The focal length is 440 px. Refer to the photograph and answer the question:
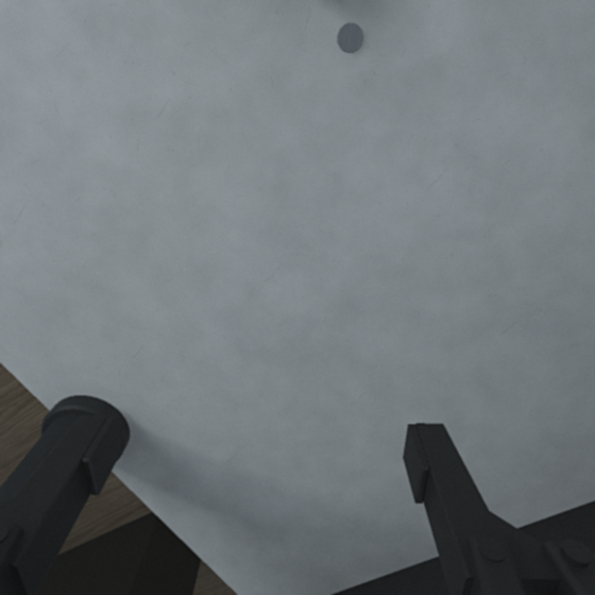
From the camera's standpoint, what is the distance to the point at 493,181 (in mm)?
366

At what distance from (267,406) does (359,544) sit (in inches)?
9.42

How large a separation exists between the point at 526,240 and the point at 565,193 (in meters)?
0.048

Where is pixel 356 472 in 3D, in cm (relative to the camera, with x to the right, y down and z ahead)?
(6.8, 20.1, 50.2)

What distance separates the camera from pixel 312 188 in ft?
1.225

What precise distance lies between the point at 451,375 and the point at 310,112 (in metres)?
0.287

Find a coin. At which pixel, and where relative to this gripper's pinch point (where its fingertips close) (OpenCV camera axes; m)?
(350, 37), offset (0.049, -0.231, 0.210)

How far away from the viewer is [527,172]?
36.3 centimetres

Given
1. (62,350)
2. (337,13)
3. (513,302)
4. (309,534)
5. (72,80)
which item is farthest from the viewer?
(309,534)

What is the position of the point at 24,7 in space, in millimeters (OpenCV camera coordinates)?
(-203, -216, 326)

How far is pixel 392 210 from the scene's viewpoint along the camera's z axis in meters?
0.379

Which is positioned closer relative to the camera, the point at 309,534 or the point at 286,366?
the point at 286,366

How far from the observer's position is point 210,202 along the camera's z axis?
1.249ft

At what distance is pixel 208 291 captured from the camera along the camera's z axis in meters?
0.415

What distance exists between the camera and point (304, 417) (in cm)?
47.2

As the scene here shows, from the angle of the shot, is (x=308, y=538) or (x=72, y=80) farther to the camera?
(x=308, y=538)

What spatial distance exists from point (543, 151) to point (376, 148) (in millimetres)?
135

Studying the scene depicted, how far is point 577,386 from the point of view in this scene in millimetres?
446
